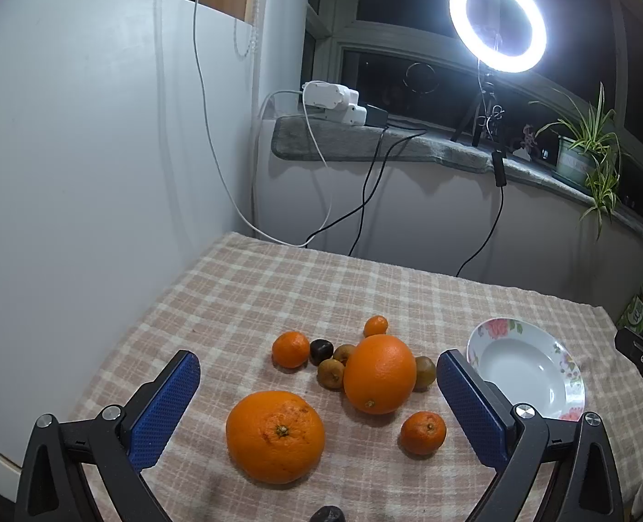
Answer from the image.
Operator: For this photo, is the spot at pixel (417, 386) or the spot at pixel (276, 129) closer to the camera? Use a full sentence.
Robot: Looking at the spot at pixel (417, 386) and the spot at pixel (276, 129), what sits nearer the lens is the spot at pixel (417, 386).
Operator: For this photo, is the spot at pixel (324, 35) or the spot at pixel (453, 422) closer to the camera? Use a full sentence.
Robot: Looking at the spot at pixel (324, 35) and the spot at pixel (453, 422), what sits nearer the lens is the spot at pixel (453, 422).
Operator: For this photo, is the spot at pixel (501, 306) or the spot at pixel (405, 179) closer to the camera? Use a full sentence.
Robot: Looking at the spot at pixel (501, 306) and the spot at pixel (405, 179), what sits nearer the lens is the spot at pixel (501, 306).
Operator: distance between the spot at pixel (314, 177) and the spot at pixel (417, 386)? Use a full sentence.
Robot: The 3D distance between the spot at pixel (314, 177) and the spot at pixel (417, 386) comes to 43.6 cm.
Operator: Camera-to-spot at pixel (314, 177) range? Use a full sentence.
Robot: From the lens, the spot at pixel (314, 177) is about 55.2 cm away.
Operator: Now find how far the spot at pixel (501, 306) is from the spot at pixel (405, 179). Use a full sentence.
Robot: A straight line from the spot at pixel (405, 179) to the spot at pixel (501, 306) would be 29.4 cm long.
